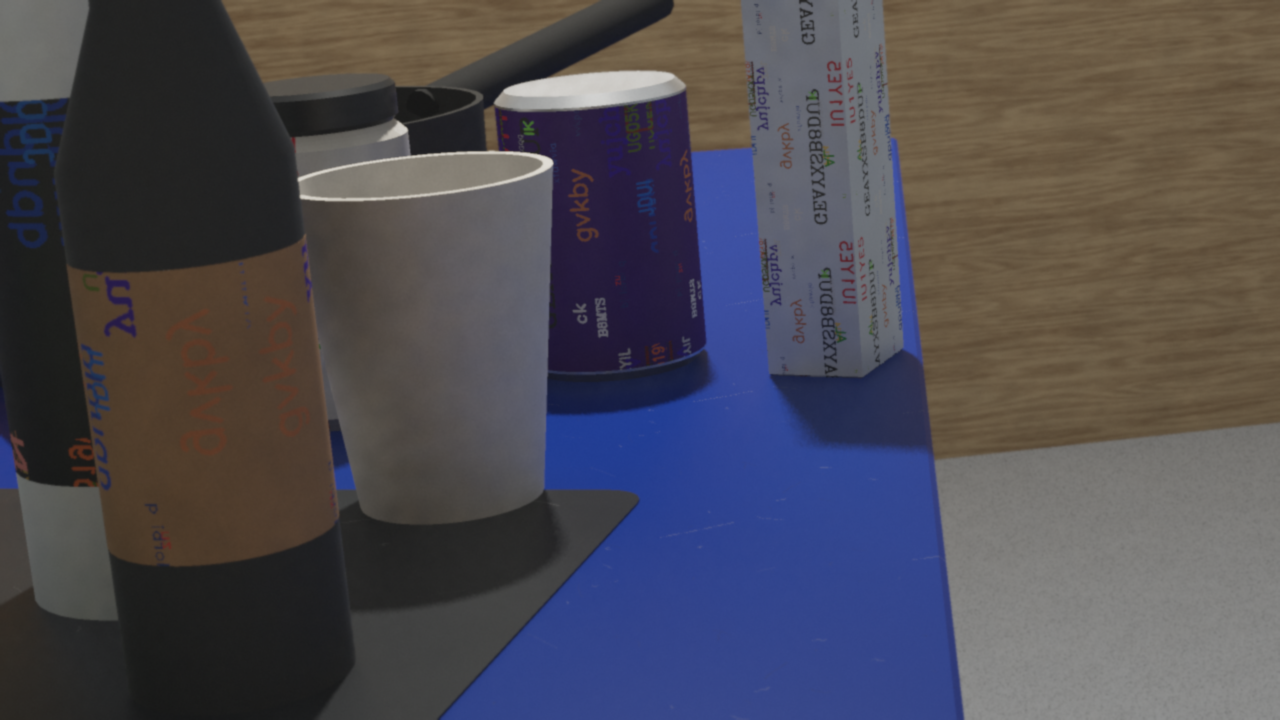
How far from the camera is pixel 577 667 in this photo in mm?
620

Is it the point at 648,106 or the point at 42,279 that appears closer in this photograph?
the point at 42,279

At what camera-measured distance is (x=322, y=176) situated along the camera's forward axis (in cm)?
77.6

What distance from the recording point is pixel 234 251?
583mm

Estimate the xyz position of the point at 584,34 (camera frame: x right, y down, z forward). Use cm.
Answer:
(-2.7, -15.7, 115.2)

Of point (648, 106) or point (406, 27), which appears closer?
point (648, 106)

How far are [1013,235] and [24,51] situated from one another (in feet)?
9.529

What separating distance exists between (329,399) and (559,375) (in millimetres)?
96

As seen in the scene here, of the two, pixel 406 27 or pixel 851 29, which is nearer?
pixel 851 29

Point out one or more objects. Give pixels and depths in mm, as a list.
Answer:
- cup (436, 327): 728 mm

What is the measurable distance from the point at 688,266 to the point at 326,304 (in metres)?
0.215

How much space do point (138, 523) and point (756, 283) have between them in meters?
0.506

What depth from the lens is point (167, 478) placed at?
0.592 meters

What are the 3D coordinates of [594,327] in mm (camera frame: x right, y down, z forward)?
(-17, -12, 906)

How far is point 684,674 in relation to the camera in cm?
60.8

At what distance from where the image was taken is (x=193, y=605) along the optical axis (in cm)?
60.0

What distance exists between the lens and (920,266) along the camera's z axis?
3.462 m

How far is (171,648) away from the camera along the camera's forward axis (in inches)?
23.79
